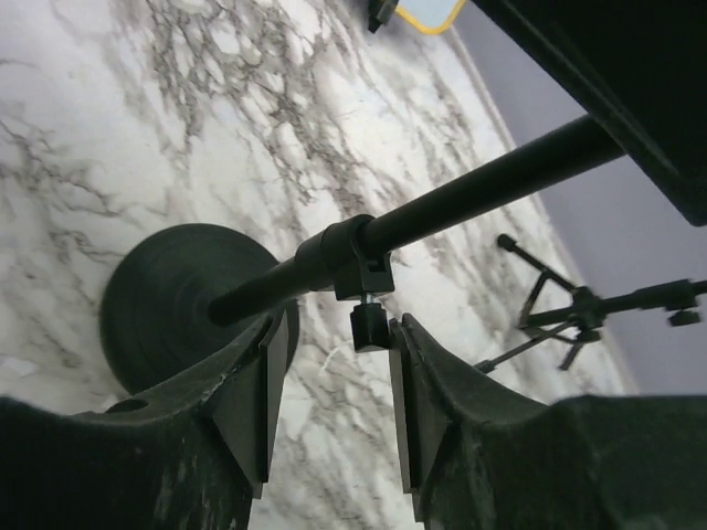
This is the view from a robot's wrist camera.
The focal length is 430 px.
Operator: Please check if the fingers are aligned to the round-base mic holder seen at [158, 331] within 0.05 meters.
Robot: no
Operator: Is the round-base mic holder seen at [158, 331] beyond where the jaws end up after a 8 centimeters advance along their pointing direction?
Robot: no
